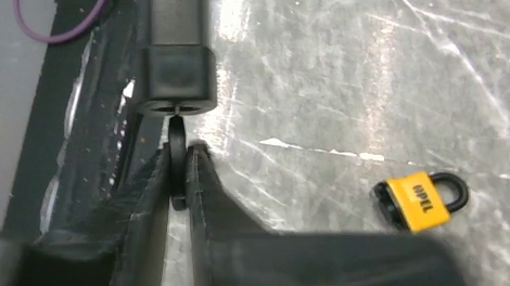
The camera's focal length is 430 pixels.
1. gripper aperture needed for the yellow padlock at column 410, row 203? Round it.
2 inches.
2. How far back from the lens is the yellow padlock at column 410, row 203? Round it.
14 inches.
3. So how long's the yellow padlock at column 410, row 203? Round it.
3 inches.
